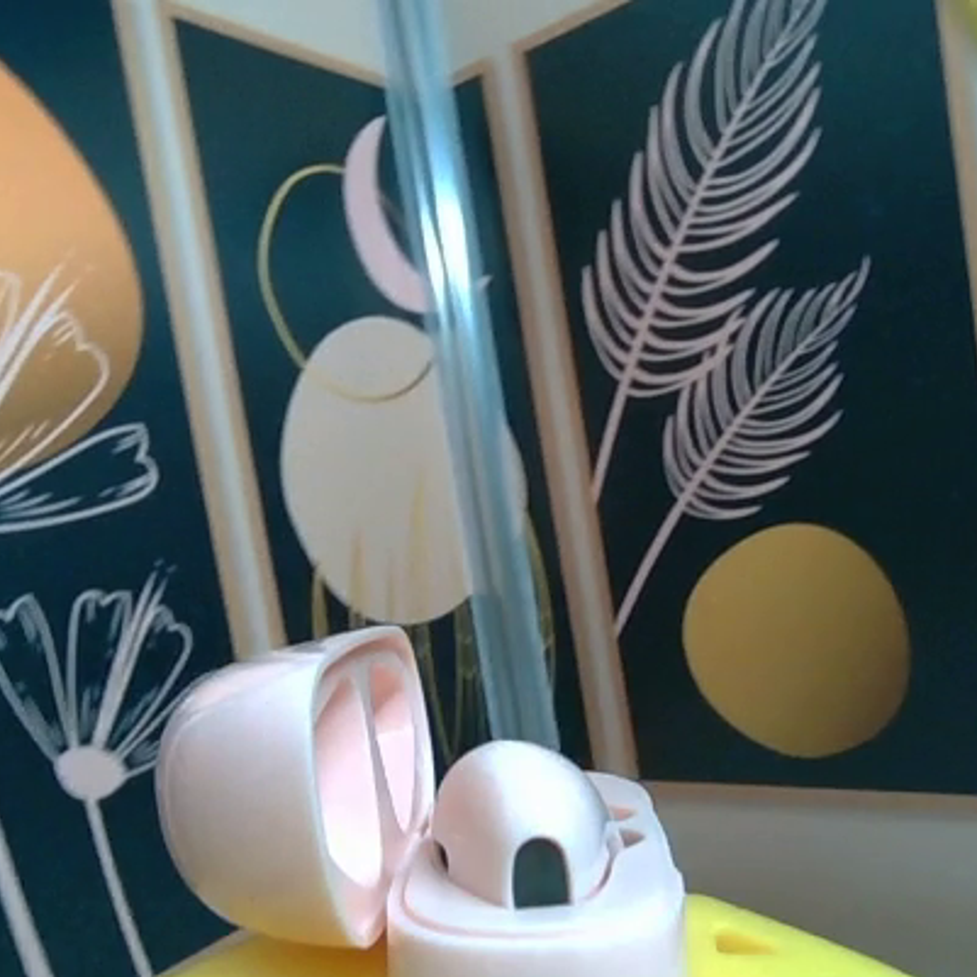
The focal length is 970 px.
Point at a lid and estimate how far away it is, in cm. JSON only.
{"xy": [293, 768], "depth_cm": 6.7}
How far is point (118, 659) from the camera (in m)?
0.582
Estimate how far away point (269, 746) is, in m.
0.068
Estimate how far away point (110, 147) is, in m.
0.602
